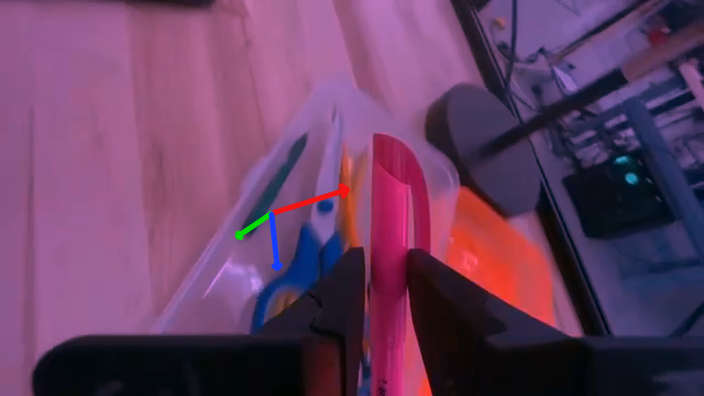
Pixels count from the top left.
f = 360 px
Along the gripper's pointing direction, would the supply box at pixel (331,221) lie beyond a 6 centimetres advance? Yes.
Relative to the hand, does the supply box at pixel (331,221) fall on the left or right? Left.
